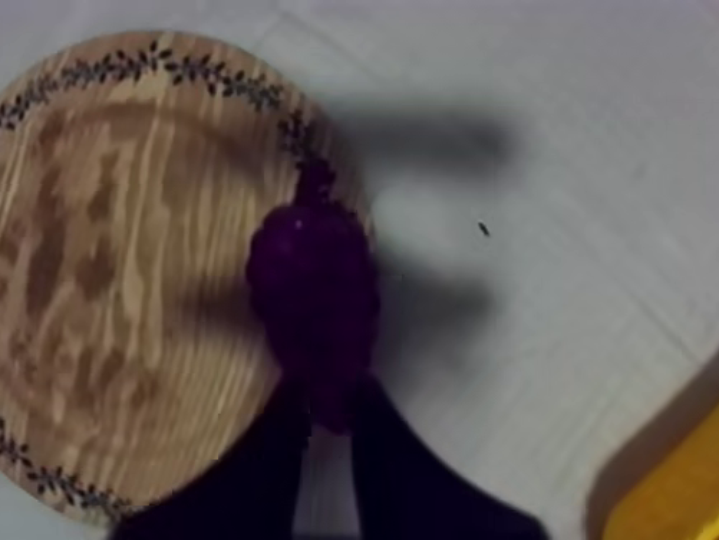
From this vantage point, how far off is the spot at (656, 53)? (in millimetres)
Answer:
Depth: 310 millimetres.
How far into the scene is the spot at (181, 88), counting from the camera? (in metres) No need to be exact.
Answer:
Depth: 0.30 metres.
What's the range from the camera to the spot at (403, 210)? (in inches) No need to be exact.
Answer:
Looks like 12 inches.
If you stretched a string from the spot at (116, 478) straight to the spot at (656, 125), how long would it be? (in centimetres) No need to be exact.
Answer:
About 40 centimetres.
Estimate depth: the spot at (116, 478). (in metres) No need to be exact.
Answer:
Around 0.29 metres.
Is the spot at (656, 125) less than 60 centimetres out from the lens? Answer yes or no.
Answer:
Yes
